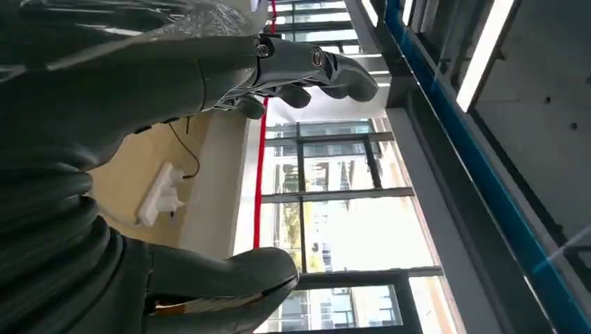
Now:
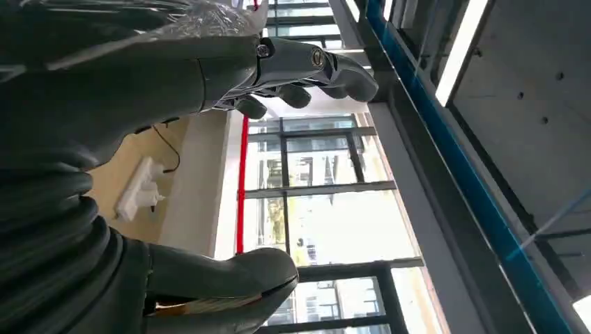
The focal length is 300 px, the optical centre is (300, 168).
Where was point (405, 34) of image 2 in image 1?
[424, 38]
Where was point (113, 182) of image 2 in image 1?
[135, 188]
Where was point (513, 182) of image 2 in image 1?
[539, 191]
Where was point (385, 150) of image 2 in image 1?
[402, 156]
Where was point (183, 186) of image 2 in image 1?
[202, 191]
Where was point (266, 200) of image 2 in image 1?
[282, 205]
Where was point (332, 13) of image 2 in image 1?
[349, 18]
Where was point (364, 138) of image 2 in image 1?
[381, 143]
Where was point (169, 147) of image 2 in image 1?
[189, 154]
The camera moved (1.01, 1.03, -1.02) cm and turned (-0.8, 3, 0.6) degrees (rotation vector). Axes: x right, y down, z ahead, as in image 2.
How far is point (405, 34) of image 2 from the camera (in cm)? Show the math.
Match in image 1: (424, 38)
Lens distortion: small
Corrected for the turn = (424, 38) rotated by (0.8, -3, -0.6) degrees = (405, 34)
Disparity in x = 405 − 405 = 0 px, too small to triangulate
Depth ≈ 411.9 cm
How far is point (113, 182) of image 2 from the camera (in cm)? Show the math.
Match in image 1: (135, 188)
Lens distortion: small
Corrected for the turn = (135, 188) rotated by (0.8, -3, -0.6) degrees = (114, 186)
Disparity in y = 186 − 182 = 4 px, too small to triangulate
Depth ≈ 73.9 cm
